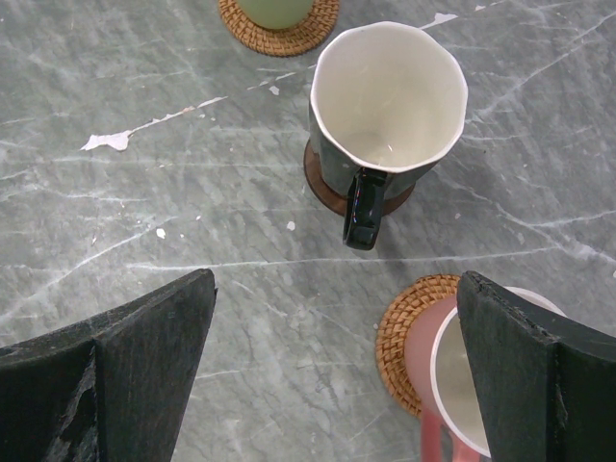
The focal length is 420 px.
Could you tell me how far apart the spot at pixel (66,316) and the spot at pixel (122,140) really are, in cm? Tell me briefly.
About 13.3 cm apart.
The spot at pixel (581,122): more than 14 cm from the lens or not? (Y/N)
Y
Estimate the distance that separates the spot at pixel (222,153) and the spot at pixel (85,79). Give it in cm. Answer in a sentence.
My estimate is 12.3 cm.
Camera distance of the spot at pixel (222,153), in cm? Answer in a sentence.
It's 33.0 cm away.
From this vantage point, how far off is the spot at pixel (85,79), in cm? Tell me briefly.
Looks like 34.1 cm.
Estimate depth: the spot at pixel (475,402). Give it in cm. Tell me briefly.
28.9 cm.
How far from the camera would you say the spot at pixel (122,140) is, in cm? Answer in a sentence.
The depth is 33.2 cm.
